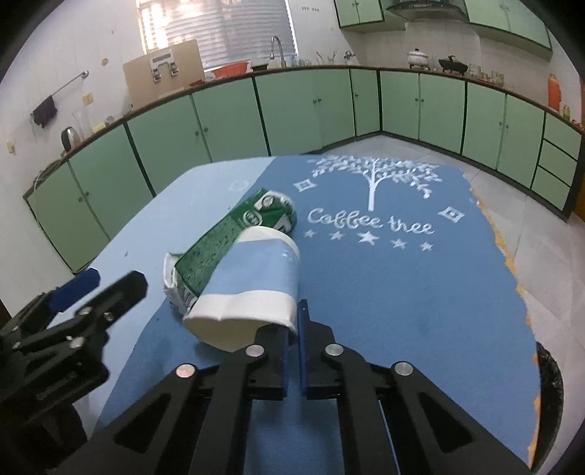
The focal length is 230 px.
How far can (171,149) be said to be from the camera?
1154 mm

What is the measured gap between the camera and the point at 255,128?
1394mm

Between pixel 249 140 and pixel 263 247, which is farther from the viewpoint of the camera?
pixel 249 140

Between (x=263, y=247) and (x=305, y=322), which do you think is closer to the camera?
(x=305, y=322)

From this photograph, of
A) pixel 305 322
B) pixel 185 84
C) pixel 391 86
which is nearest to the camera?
pixel 305 322

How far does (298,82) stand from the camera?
4.408ft

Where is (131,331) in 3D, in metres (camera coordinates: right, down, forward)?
(-0.149, 0.077, 0.158)

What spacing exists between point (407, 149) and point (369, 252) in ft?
6.71

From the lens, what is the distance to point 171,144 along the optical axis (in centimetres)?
113.5

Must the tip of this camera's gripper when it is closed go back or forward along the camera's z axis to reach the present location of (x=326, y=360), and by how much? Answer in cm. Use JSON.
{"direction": "back", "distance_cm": 5.6}

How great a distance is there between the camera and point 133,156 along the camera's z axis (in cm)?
102.1

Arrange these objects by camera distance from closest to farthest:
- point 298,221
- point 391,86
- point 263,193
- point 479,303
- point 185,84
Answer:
1. point 479,303
2. point 263,193
3. point 298,221
4. point 185,84
5. point 391,86

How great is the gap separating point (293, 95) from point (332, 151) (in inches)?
24.34

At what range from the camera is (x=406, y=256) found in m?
0.18

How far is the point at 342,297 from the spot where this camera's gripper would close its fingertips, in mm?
47

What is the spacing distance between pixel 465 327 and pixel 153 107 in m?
1.54

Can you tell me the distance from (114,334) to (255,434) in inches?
6.56

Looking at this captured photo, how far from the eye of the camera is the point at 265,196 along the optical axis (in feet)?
0.63

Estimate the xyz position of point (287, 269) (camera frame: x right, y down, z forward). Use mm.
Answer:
(-3, 12, 128)

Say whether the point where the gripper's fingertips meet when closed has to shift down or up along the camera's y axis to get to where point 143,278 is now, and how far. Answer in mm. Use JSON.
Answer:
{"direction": "up", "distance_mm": 19}

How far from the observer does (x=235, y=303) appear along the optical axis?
0.352ft

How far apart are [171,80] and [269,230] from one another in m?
1.65

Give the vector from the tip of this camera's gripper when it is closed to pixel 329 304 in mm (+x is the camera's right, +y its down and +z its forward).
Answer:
(25, 4, 28)

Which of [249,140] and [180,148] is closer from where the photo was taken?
[180,148]

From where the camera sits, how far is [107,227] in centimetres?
110.4

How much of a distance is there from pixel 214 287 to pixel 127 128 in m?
1.42

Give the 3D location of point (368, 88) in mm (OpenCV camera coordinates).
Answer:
(739, -1576, 1698)
